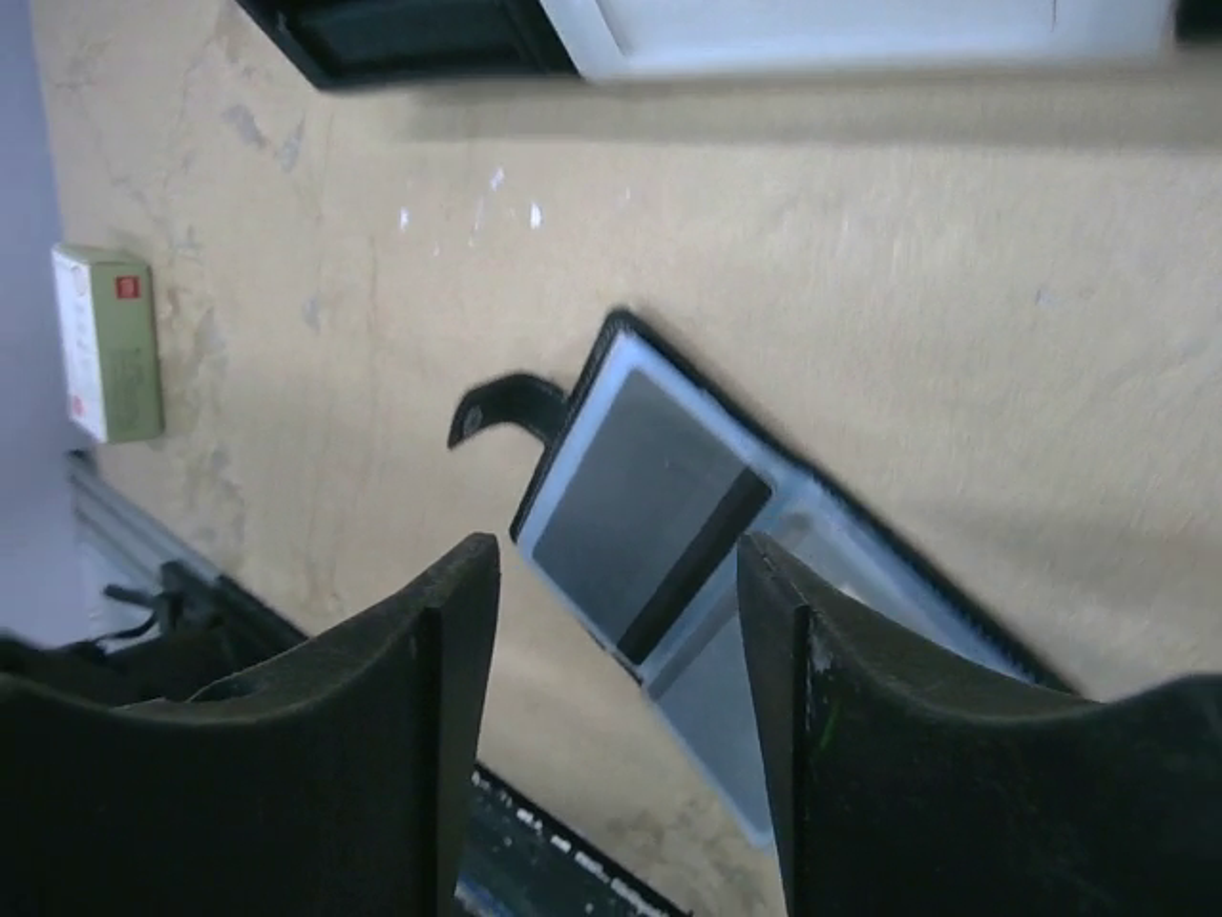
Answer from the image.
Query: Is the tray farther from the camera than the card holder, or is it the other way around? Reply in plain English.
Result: The card holder is further away.
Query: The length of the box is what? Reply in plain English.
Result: I'd put the box at 11.7 cm.
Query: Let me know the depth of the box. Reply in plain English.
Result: Roughly 44.3 cm from the viewpoint.
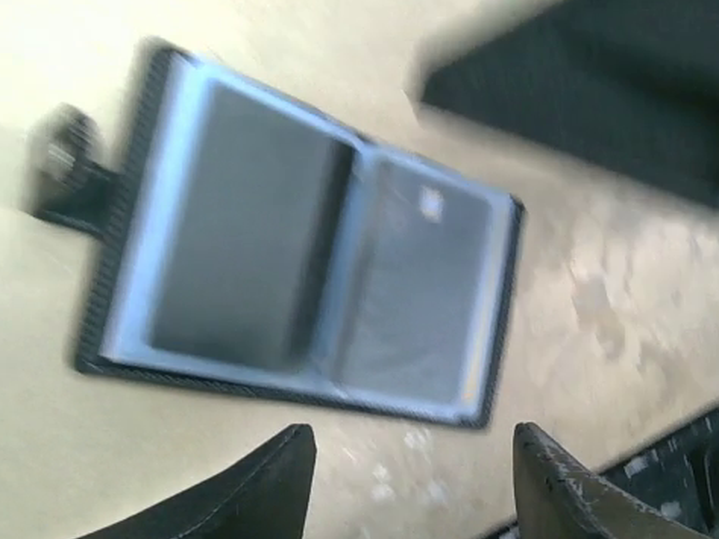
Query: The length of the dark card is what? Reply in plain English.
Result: I'd put the dark card at 8.4 cm.
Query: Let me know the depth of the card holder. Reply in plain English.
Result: Roughly 20.2 cm from the viewpoint.
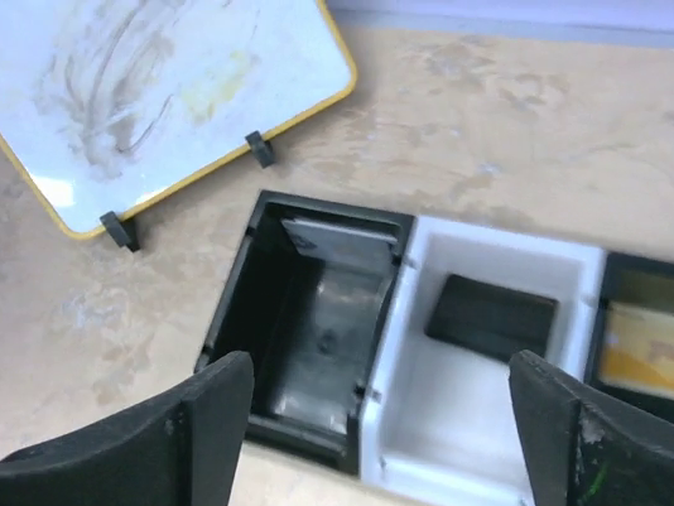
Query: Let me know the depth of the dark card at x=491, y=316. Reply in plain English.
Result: Roughly 37.2 cm from the viewpoint.
